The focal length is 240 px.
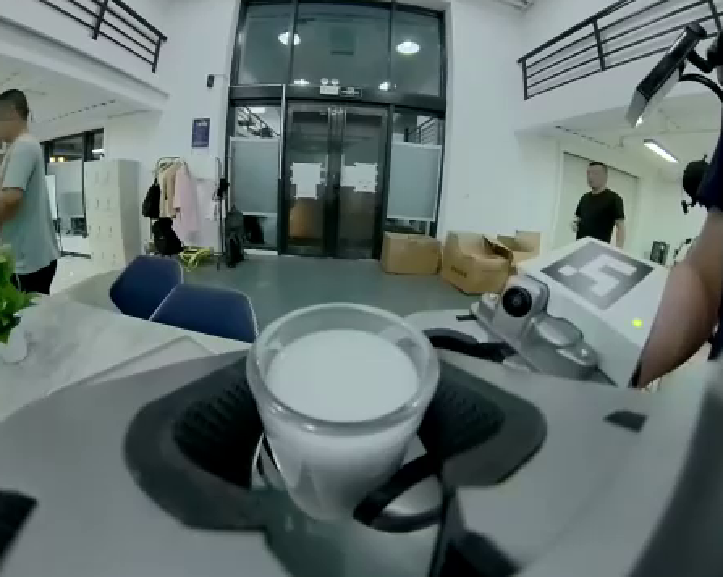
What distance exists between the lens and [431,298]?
2.96 metres

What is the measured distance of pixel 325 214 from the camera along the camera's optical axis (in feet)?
12.16

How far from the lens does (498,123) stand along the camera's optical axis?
312.7 centimetres

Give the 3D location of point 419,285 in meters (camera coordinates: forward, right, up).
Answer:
(3.280, 0.780, 0.031)

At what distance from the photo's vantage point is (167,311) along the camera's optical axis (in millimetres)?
693

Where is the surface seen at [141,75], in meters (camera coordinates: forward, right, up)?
(1.664, -2.948, 2.687)

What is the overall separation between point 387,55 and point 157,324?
4.53 meters

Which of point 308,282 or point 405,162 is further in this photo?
point 405,162

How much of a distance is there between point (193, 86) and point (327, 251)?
346.0cm

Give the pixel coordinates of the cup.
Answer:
[340,393]

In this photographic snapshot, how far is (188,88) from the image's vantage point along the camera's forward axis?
2330 millimetres

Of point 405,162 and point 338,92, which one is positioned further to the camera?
point 405,162

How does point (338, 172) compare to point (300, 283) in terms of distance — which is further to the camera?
point (338, 172)

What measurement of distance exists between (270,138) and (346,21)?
2.42 metres

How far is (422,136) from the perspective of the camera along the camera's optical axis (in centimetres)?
343.0

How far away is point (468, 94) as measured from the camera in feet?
9.55

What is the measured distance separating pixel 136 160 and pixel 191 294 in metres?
4.11

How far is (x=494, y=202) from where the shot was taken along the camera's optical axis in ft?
11.97
